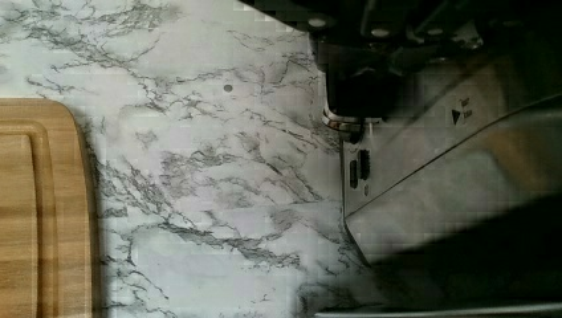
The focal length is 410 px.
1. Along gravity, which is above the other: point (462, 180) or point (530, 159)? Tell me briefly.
It's point (530, 159).
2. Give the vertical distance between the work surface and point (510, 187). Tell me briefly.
It's 5.8in up.
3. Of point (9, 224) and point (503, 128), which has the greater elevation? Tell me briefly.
It's point (503, 128).
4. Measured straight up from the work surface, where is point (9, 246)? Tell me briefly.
It's 0.7in up.
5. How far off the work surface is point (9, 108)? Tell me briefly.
It's 0.7in up.
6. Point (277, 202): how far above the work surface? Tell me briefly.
Its height is 0.0in.
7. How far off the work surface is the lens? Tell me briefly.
It's 10.0in up.
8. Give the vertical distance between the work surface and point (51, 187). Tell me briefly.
It's 0.7in up.
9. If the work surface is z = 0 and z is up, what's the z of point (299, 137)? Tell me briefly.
Its height is 0.0in.
